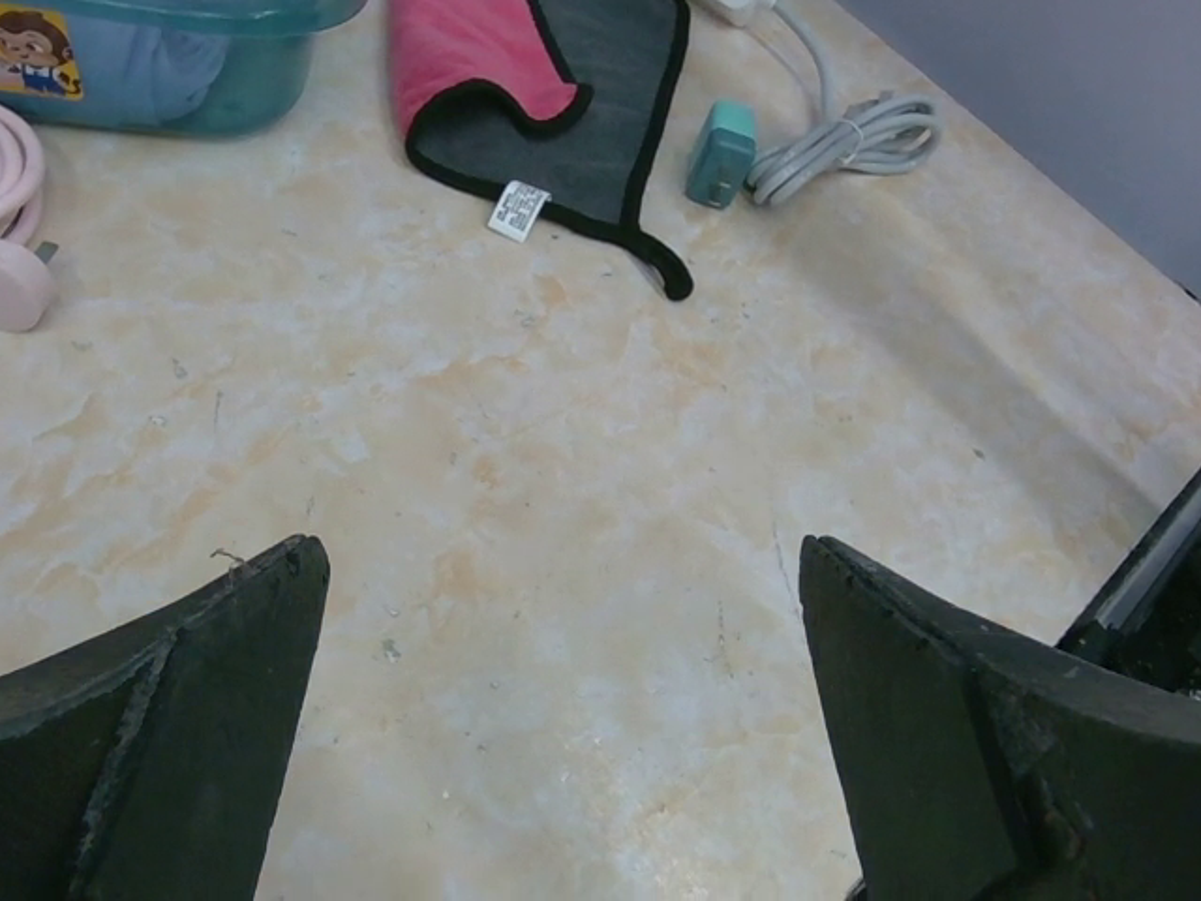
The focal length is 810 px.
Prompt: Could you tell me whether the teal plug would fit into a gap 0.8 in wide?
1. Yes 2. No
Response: 2

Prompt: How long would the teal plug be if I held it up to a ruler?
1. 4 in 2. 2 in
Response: 2

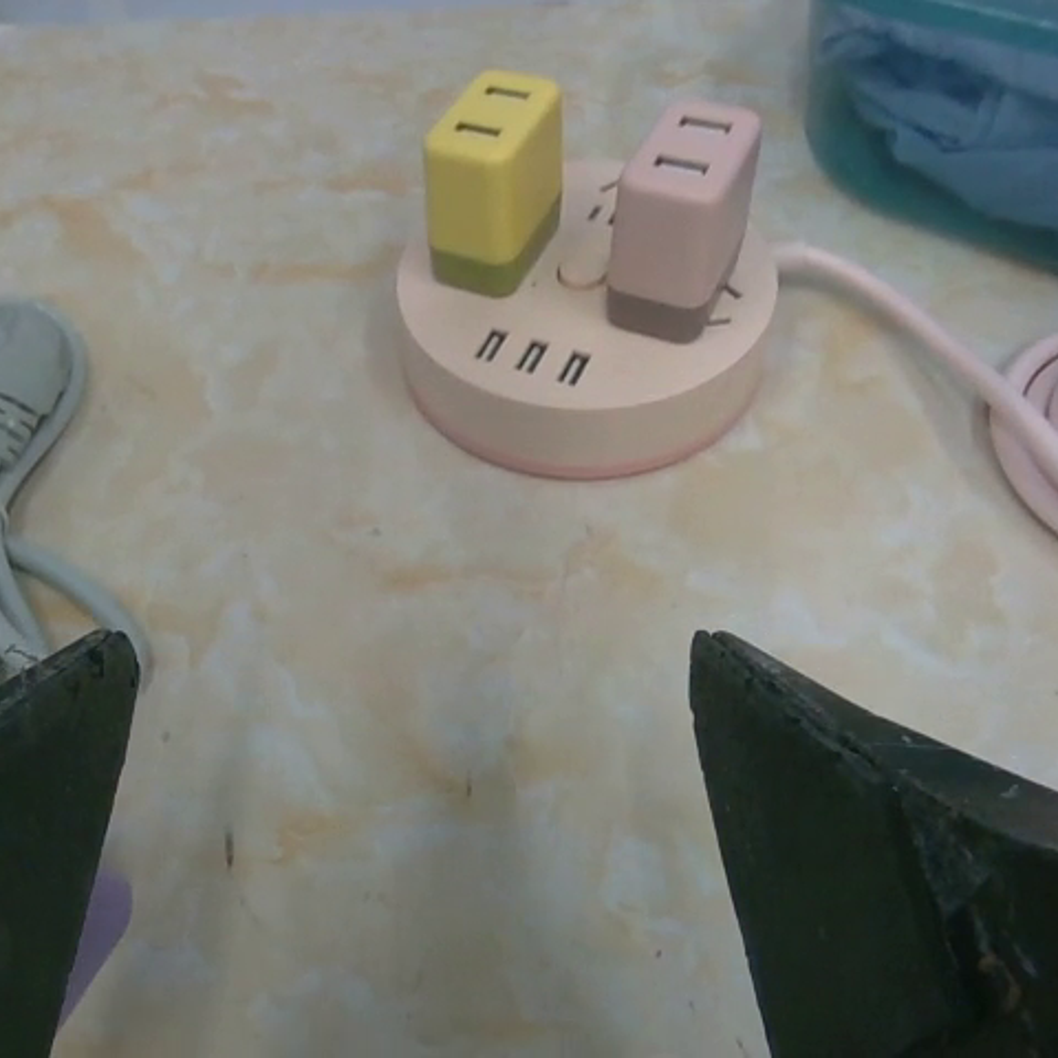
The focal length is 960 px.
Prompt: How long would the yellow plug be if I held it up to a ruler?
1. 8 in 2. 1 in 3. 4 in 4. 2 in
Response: 4

